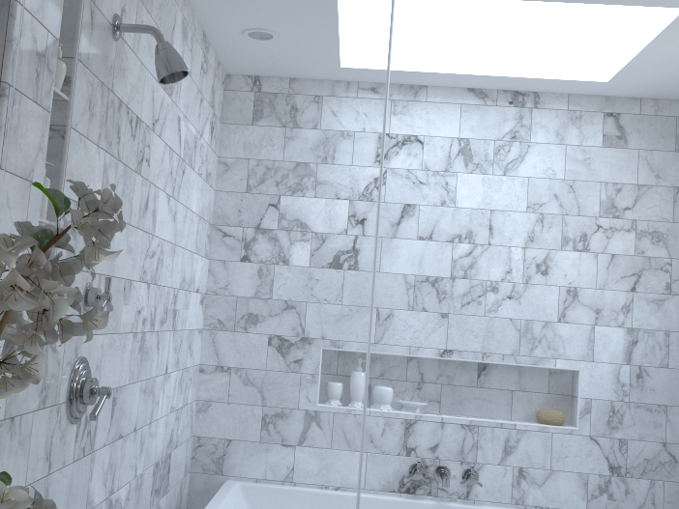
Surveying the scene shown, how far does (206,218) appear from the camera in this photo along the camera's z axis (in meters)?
6.33

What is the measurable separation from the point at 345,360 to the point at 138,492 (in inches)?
67.8

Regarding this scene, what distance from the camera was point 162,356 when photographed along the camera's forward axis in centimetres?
534

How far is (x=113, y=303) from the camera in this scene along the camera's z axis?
4.98 m

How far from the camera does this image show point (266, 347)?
5.94 meters

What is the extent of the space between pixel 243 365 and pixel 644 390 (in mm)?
2600

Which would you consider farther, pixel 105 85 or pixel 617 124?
pixel 617 124

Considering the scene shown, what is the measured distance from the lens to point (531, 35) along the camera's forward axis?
21.8 ft

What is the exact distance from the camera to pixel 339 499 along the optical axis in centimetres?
532

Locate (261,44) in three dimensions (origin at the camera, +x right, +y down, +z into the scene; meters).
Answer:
(-0.61, -1.64, 6.61)

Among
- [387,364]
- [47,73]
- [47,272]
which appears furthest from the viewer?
[387,364]

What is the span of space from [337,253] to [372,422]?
1282mm

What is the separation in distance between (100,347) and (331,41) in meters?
3.03

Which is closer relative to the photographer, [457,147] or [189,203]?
[189,203]

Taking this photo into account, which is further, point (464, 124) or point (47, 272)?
point (464, 124)

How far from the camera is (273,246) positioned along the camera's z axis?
6301 mm

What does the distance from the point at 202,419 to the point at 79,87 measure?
2335 millimetres

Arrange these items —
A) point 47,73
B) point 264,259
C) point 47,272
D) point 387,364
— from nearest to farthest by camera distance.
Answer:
point 47,272, point 47,73, point 387,364, point 264,259

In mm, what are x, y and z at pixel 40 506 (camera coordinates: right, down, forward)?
(-406, 342, 1150)

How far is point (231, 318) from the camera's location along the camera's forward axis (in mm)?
6087

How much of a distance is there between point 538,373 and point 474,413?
51 centimetres

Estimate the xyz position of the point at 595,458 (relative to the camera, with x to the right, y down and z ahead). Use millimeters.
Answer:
(1546, 1236, 5370)

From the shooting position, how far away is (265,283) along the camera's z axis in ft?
20.3
